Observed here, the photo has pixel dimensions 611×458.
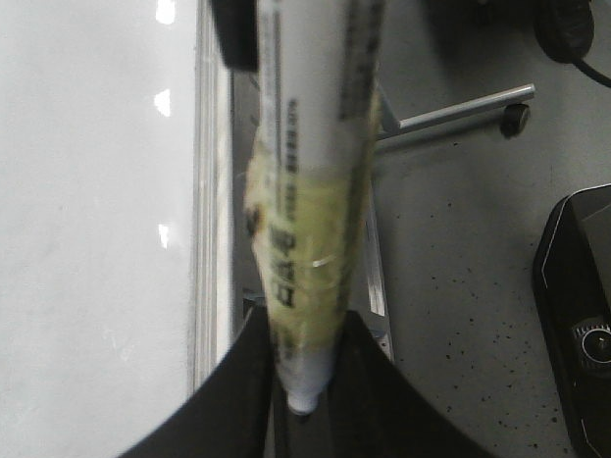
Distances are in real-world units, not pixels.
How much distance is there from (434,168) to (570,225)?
32.7 cm

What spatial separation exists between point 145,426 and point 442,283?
2.818 feet

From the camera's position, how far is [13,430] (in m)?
0.181

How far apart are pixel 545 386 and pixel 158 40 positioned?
874mm

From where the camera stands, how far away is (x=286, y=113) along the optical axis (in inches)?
2.70

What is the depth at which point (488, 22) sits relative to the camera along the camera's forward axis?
43.74 inches

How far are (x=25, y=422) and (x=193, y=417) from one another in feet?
0.486

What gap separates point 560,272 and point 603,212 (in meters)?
0.140

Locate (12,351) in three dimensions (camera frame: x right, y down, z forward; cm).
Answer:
(-11.1, 4.6, 18.8)

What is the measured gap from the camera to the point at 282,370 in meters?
0.107

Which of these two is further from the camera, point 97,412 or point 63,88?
point 63,88

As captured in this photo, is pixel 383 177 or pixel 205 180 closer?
pixel 205 180

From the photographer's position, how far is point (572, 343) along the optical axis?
2.487ft

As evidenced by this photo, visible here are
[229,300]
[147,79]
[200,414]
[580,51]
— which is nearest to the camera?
[200,414]

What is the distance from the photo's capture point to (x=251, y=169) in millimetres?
83

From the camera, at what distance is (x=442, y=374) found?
940 millimetres

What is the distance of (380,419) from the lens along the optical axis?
0.072 m

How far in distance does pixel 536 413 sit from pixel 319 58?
0.957 m

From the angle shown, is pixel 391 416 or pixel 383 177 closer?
pixel 391 416

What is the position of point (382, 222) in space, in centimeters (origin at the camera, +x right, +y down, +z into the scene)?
(17.4, -1.6, 108.3)

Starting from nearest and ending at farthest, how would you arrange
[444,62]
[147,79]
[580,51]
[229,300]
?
[229,300] → [147,79] → [580,51] → [444,62]

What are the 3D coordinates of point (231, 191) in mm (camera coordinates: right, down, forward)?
(-36, -18, 239)

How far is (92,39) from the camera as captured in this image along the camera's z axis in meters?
0.242
